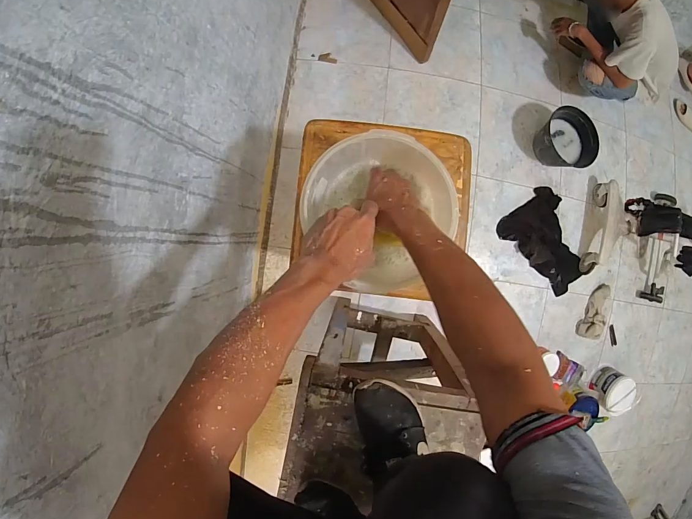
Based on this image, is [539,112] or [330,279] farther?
[539,112]

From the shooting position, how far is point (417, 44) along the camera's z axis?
125.5 cm

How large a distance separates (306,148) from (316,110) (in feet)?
2.70

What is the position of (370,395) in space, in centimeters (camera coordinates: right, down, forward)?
(4.4, 22.7, 60.1)

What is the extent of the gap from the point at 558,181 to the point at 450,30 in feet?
2.49

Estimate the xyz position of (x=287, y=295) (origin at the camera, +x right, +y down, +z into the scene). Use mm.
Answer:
(-59, 36, 375)

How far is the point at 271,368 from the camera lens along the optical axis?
0.33 metres

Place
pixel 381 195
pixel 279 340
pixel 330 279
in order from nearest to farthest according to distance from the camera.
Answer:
pixel 279 340 < pixel 330 279 < pixel 381 195

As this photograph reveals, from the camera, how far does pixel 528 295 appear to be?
4.558ft

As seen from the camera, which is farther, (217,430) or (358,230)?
(358,230)

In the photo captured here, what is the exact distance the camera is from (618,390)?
1.20 metres

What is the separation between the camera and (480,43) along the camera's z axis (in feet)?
4.41

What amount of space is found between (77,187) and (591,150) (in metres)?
1.53

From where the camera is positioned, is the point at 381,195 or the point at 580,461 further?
the point at 381,195

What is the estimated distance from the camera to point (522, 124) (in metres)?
1.36

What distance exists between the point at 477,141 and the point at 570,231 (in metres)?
0.54

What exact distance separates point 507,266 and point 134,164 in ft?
4.39

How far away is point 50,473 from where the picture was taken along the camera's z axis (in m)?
0.32

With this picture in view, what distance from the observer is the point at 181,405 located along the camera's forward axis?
26.3 cm

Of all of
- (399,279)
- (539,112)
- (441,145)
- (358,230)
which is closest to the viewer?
(358,230)

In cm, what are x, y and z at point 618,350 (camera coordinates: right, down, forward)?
(127.6, 40.9, 136.1)

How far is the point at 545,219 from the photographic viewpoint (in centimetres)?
132.3

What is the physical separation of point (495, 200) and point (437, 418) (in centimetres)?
99.4
